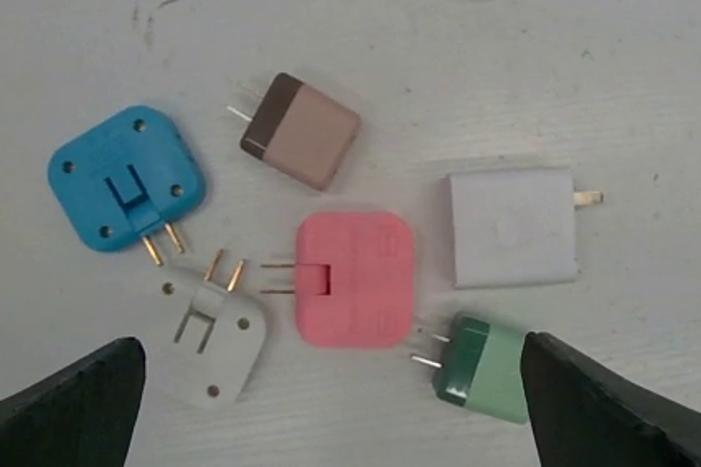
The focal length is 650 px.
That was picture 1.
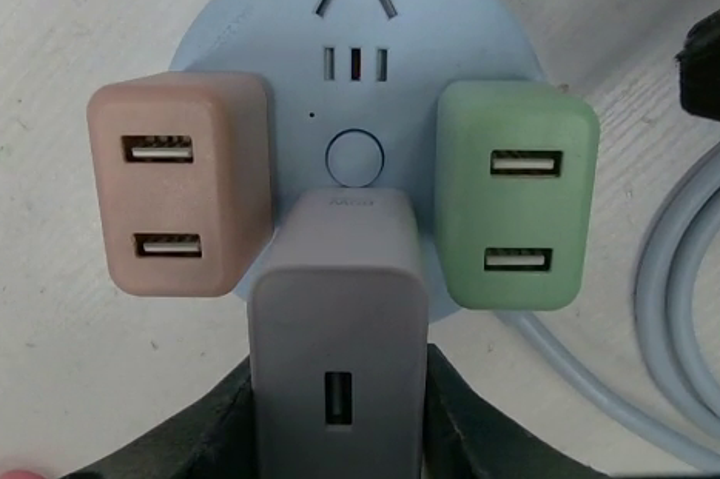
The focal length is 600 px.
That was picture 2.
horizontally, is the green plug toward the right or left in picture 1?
right
